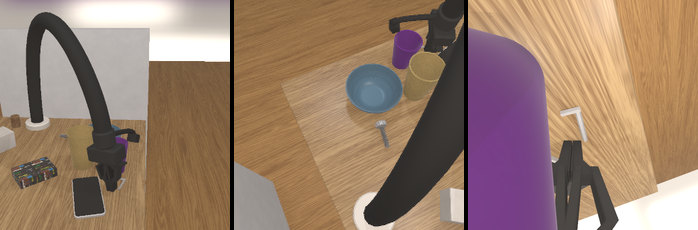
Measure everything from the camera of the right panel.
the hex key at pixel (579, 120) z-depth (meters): 0.11
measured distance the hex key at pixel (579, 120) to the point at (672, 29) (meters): 1.34
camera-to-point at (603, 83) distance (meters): 0.10
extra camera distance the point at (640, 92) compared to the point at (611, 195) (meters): 0.99
